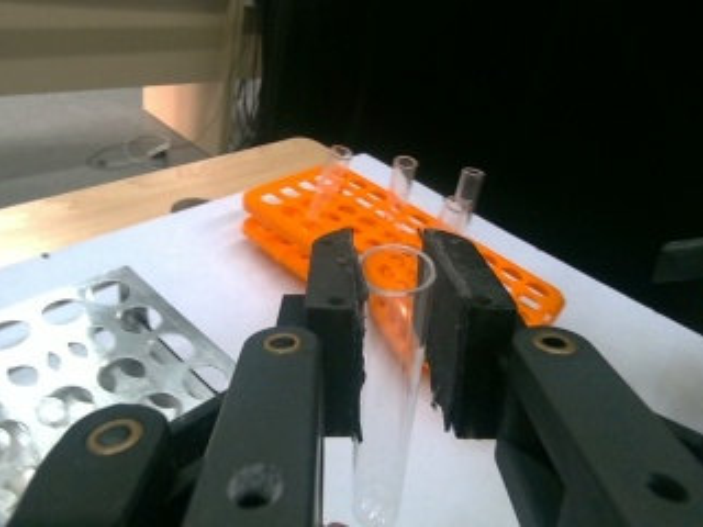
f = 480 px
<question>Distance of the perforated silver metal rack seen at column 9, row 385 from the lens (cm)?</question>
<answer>17.7 cm from the camera.</answer>
